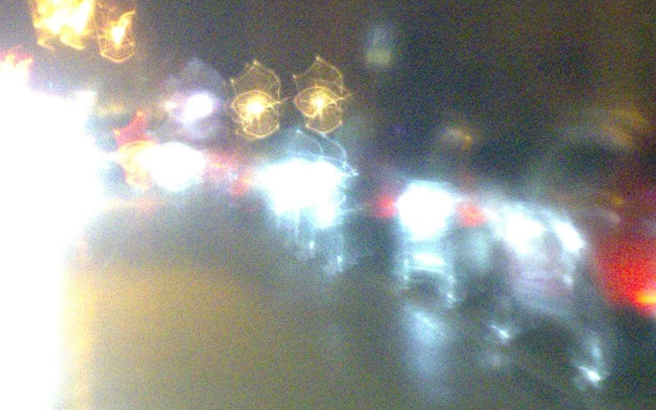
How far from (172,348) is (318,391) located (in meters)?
3.03

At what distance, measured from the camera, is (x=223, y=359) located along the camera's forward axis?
15069 mm

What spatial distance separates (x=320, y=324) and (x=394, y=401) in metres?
4.69

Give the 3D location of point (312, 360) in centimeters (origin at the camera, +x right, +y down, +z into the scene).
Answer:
(-10, 102, 1460)

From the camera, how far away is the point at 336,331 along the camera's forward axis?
56.1 ft

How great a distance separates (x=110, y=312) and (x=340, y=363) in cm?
385

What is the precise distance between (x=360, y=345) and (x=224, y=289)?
4965 millimetres

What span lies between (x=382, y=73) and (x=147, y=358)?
24337 mm

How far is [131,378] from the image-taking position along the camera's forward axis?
13780 mm

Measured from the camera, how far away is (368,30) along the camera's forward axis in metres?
38.9

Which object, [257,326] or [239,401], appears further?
[257,326]

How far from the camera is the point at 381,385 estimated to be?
1347cm

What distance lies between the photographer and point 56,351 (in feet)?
49.2

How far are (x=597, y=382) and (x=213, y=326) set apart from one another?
484 cm

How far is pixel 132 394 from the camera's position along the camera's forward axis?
12757 mm

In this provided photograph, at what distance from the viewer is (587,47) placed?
53.4m

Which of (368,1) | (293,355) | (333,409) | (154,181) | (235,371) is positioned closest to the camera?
(333,409)

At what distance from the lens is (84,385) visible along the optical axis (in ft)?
44.0

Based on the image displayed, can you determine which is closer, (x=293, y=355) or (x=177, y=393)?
(x=177, y=393)

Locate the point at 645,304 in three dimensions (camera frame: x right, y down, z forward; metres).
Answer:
(1.79, 0.56, 12.57)

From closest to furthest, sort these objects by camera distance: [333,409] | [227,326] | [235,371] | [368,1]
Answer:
[333,409] → [235,371] → [227,326] → [368,1]

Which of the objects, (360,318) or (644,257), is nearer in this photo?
(644,257)

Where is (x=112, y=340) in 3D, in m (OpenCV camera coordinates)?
(-1.57, 0.98, 16.01)
